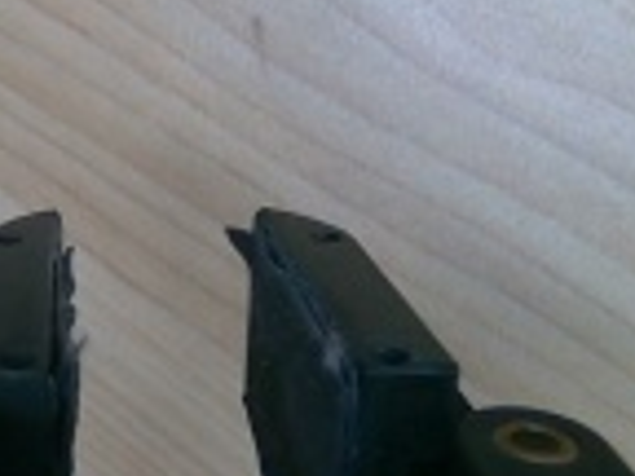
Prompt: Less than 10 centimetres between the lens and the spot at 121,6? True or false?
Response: false

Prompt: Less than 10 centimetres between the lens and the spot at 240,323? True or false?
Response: false

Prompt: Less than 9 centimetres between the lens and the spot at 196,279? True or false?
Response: false

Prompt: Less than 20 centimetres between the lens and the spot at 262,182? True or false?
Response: true

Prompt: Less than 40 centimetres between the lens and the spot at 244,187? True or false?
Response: true

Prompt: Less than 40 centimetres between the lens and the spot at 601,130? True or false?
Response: true

